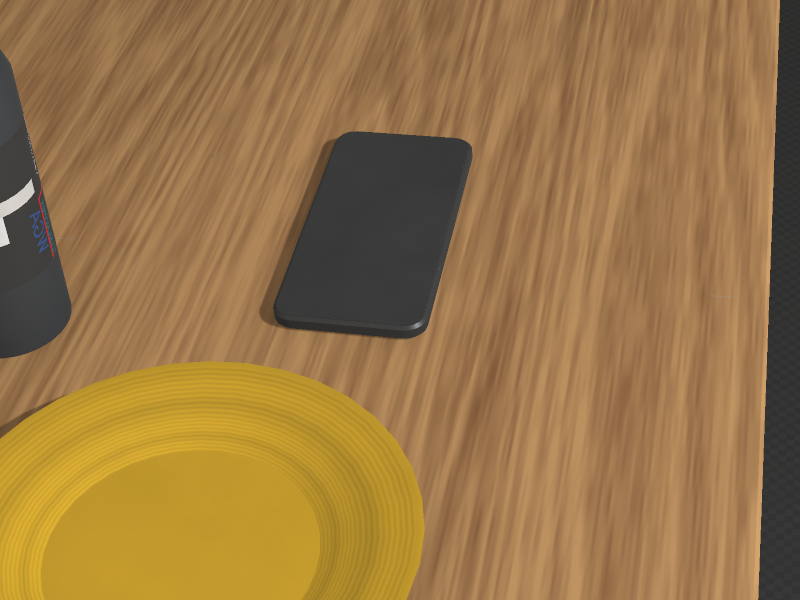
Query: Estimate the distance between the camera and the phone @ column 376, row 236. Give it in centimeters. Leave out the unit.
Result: 79.8
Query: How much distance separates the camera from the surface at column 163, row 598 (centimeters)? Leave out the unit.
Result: 63.6
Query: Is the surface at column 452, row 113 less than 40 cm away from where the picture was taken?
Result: No
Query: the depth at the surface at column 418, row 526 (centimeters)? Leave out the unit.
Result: 64.1
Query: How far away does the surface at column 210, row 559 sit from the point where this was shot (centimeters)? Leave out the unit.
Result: 65.0
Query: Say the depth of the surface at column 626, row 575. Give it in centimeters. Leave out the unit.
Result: 63.8
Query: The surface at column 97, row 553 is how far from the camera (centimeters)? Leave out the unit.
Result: 65.6
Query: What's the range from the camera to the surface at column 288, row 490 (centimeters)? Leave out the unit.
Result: 67.7
